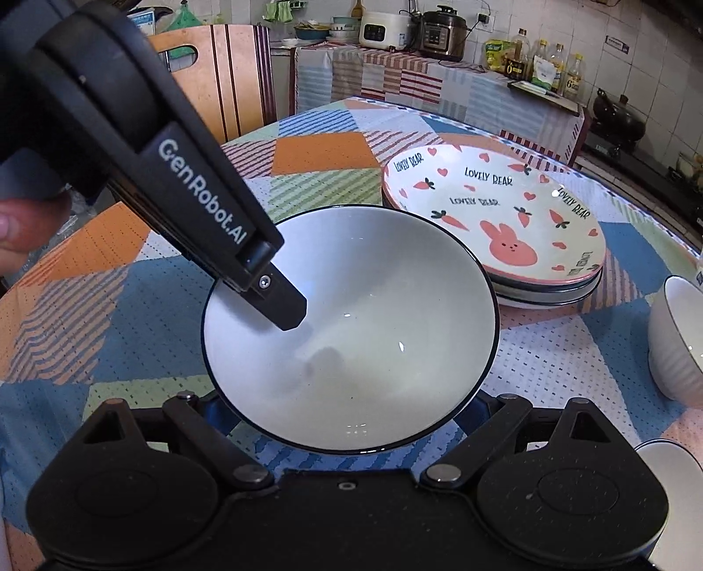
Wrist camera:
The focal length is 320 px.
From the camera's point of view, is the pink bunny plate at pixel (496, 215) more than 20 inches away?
No
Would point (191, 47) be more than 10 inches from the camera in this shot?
Yes
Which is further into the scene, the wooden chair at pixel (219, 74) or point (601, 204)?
Out of the wooden chair at pixel (219, 74) and point (601, 204), the one further from the camera is the wooden chair at pixel (219, 74).
